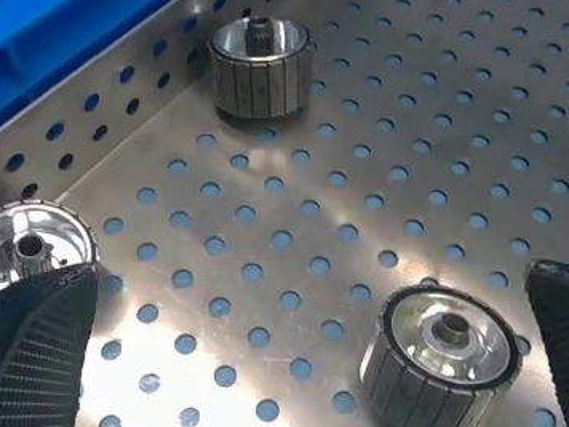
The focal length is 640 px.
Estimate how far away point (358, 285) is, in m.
0.209
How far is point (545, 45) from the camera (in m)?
0.272
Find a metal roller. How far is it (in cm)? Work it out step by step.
Position in the image: (438, 370)
Opposite edges: (378, 331), (495, 402)
Span in pixels = √((495 − 378)² + (402 − 331)²) = 137 px
True span ≈ 3.3 cm
Distance from the camera = focal length × true span ÷ span in pixels = 640 × 3.3 ÷ 137 = 15.4 cm
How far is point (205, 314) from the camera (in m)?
0.201
